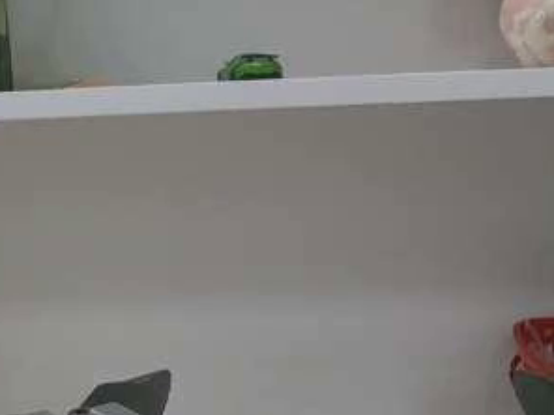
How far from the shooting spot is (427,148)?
0.703m

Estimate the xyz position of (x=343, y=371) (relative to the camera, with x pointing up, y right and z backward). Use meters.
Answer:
(-0.165, 0.067, -0.739)

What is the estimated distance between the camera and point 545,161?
2.284ft

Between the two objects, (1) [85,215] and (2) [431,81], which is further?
(1) [85,215]

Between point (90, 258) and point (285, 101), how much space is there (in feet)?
1.173

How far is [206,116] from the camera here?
2.351 feet

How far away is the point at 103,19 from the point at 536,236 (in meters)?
0.465

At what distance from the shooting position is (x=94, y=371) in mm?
760

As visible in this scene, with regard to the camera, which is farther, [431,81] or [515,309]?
[515,309]

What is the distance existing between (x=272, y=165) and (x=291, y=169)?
1.8 centimetres

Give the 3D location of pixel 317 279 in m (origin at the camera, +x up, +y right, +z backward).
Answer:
(-0.072, 0.040, -0.729)

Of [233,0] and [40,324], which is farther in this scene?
[40,324]

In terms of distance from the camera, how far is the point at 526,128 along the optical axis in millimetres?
694

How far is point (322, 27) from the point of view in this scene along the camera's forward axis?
27.37 inches

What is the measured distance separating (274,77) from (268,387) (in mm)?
340

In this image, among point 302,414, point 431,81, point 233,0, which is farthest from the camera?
point 302,414

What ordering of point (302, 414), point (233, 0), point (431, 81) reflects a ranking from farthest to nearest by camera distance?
point (302, 414) > point (233, 0) > point (431, 81)

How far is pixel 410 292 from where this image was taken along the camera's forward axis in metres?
0.723

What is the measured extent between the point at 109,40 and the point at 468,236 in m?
0.394

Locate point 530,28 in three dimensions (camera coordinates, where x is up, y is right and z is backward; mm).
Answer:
(118, 168, -482)

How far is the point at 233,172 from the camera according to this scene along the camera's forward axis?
28.40 inches

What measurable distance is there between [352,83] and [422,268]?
0.307 metres

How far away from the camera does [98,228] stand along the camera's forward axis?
74.0cm
